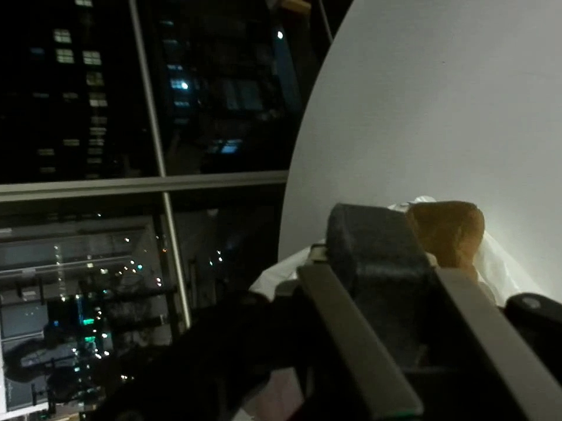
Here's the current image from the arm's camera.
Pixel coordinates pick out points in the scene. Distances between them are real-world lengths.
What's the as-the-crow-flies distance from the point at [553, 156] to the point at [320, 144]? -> Approximately 26.1 cm
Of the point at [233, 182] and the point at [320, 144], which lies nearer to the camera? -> The point at [320, 144]
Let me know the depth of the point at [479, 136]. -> Approximately 31.7 cm
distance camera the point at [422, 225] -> Approximately 27.0 cm
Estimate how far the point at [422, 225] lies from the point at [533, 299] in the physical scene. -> Approximately 14.9 cm
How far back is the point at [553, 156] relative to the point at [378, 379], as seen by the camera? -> Approximately 19.4 cm
